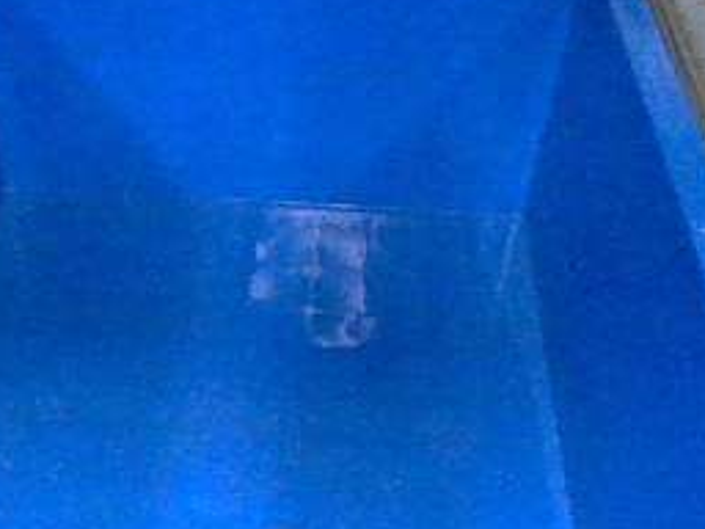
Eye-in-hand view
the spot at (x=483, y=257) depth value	25.9 in.
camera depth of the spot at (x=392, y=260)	25.6 in.
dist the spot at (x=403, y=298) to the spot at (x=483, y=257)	2.5 in.
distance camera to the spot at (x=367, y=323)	23.8 in.
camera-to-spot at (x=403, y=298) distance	24.6 in.
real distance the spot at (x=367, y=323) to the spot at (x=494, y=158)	5.5 in.
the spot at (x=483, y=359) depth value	23.1 in.
